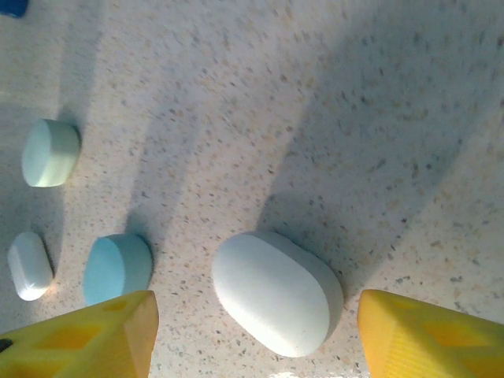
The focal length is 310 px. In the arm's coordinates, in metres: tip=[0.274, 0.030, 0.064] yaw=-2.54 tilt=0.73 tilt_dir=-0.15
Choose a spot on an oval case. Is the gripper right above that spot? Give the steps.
Oval case: pixel (277, 291)
Spot straight below the gripper: (300, 282)
Error right in the image ≈ -0.010 m
Error up in the image ≈ -0.004 m
Image right, in the arm's axes = (cos(yaw), sin(yaw)) = (cos(-2.54), sin(-2.54)) = (-0.824, -0.566)
Image up, in the arm's axes = (-sin(yaw), cos(yaw)) = (0.566, -0.824)
Move = error right × image right + error up × image up = -0.010 × (-0.824, -0.566) + (-0.004) × (0.566, -0.824) = (0.006, 0.009) m
Goal = tip + move = (0.274, 0.030) + (0.006, 0.009) = (0.280, 0.039) m
Distance to move = √(0.006² + 0.009²) = 0.011 m
Lined up (within 0.02 m)? 0.011 < 0.02, so yes
